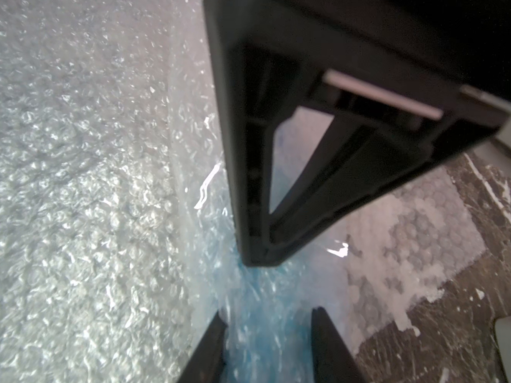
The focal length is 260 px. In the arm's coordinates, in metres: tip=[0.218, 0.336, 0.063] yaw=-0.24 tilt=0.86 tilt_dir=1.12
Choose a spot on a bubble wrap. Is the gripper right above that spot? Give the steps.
Bubble wrap: at (48, 306)
Where the gripper would land: (247, 308)
Gap right in the picture ≈ -0.099 m
Gap up in the picture ≈ 0.002 m
Picture right, in the arm's axes = (cos(yaw), sin(yaw)) = (cos(-0.24), sin(-0.24)) = (0.971, -0.238)
Picture up, in the arm's axes = (-sin(yaw), cos(yaw)) = (0.238, 0.971)
Move = gap right · picture right + gap up · picture up = -0.099 · (0.971, -0.238) + 0.002 · (0.238, 0.971) = (-0.096, 0.026) m
Target = tip + move = (0.218, 0.336) + (-0.096, 0.026) = (0.122, 0.362) m
Length of the move = √((-0.096)² + 0.026²) = 0.099 m
Lined up (within 0.02 m)? 0.099 ≥ 0.02, so no
